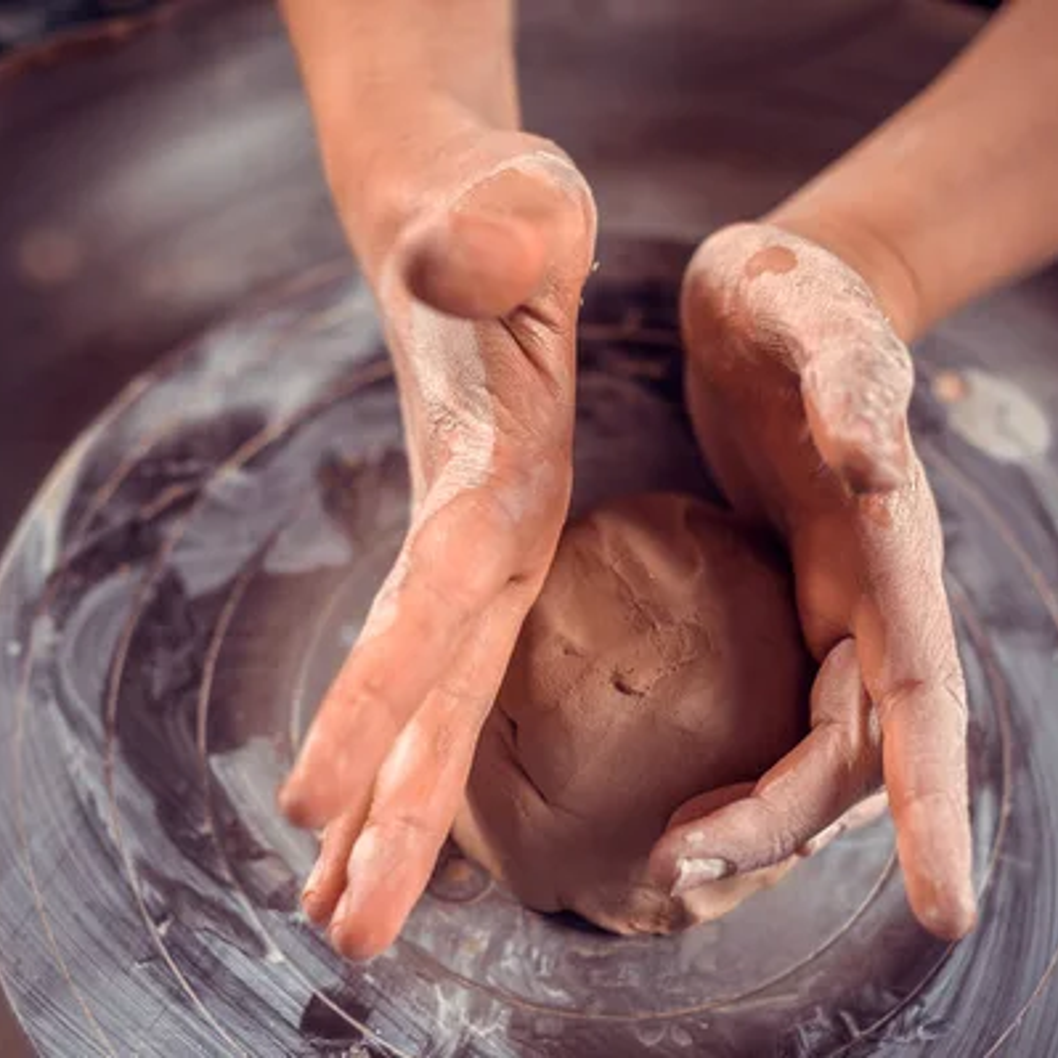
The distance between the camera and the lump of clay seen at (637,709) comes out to 15.7 inches.
